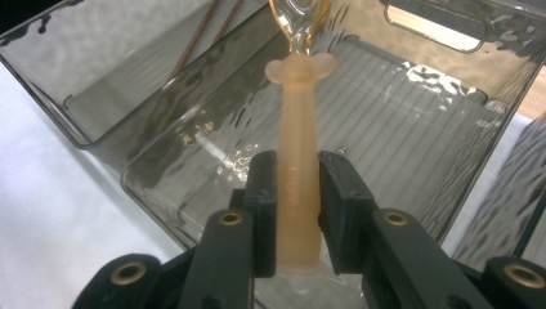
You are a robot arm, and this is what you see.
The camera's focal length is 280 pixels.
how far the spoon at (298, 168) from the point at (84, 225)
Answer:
0.221 metres.
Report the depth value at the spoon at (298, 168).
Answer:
0.086 metres.
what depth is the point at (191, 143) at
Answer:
0.190 metres.
